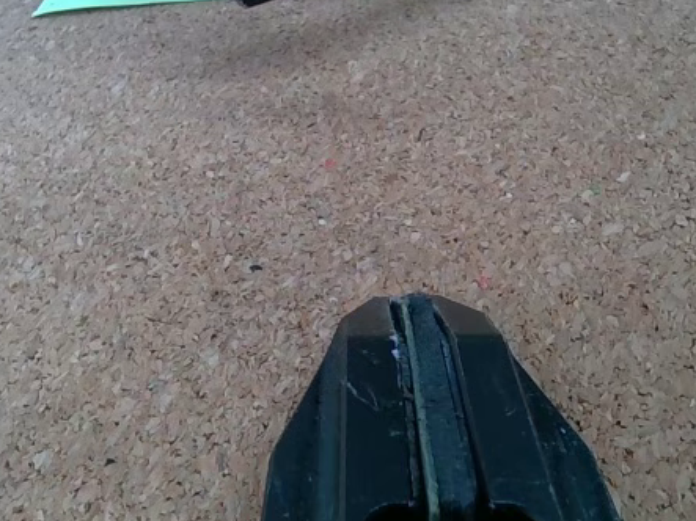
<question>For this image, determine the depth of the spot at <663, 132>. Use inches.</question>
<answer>Approximately 5.1in.</answer>
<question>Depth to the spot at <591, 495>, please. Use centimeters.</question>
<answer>6.1cm.</answer>
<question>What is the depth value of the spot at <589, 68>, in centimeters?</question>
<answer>Somewhere near 14.4cm.</answer>
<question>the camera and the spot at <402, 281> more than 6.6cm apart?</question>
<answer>Yes</answer>
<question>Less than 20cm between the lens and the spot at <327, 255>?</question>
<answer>Yes</answer>
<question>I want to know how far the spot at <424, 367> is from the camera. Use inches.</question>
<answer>The camera is 3.0in from the spot at <424, 367>.</answer>
